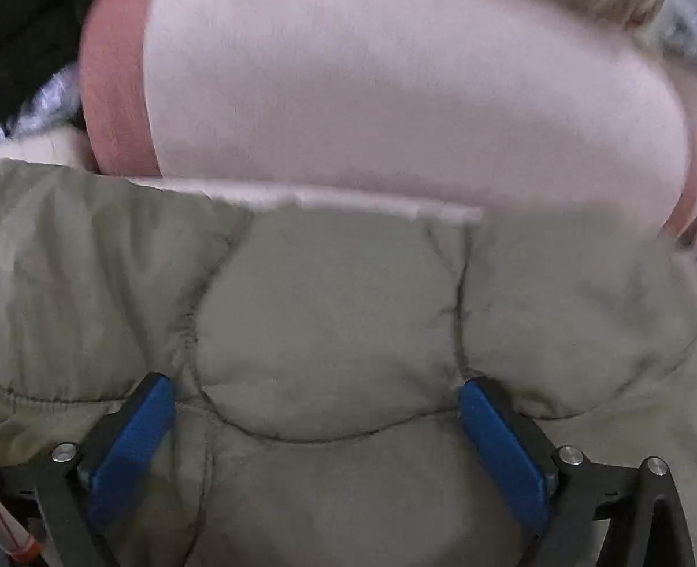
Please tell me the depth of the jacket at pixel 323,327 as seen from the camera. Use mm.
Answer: about 116 millimeters
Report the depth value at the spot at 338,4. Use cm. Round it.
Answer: about 21 centimeters
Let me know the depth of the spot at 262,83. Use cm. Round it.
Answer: about 24 centimeters
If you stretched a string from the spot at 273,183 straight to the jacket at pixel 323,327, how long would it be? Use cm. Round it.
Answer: about 22 centimeters
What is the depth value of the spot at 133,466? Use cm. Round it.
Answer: about 7 centimeters
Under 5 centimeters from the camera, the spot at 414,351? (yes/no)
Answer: no
